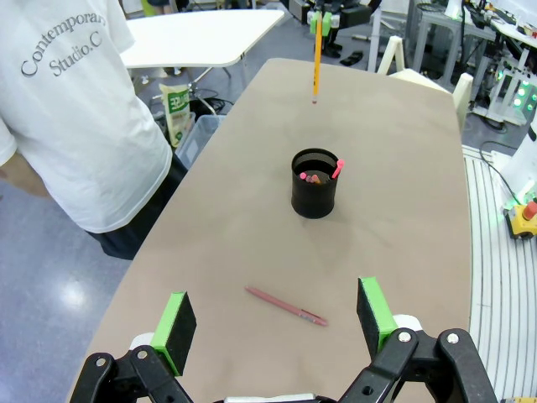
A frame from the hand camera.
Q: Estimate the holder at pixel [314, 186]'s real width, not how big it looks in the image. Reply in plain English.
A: Roughly 7.4 cm.
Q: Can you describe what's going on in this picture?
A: A gripper with green-edged fingers reaches over a tan table in what looks like a lab or workshop. Writing tools are on and above the table, including some in a container. Someone stands at the left, and other tables and equipment fill the background.
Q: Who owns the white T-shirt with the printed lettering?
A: The photo can't tell us who owns the shirt.
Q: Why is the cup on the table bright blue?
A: It isn't blue; the cup is black.
